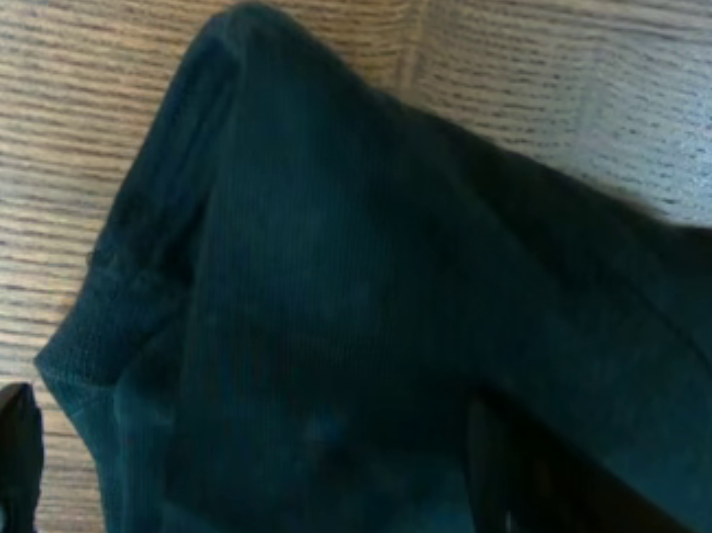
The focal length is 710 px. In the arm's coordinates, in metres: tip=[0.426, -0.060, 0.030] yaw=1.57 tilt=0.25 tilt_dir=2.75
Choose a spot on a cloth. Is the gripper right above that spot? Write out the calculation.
Cloth: pixel (358, 275)
Going straight down, the gripper lands at: (240, 344)
Error right in the image ~ 0.019 m
Error up in the image ~ 0.011 m
Image right, in the arm's axes = (cos(yaw), sin(yaw)) = (cos(1.57), sin(1.57)) = (0.001, 1.000)
Image up, in the arm's axes = (-sin(yaw), cos(yaw)) = (-1.000, 0.001)
Move = error right * image right + error up * image up = 0.019 * (0.001, 1.000) + 0.011 * (-1.000, 0.001) = (-0.011, 0.019) m
Target = tip + move = (0.426, -0.060) + (-0.011, 0.019) = (0.415, -0.041) m
Distance to move = sqrt((-0.011)**2 + 0.019**2) = 0.022 m
Lined up (within 0.02 m)? 0.022 >= 0.02, so no
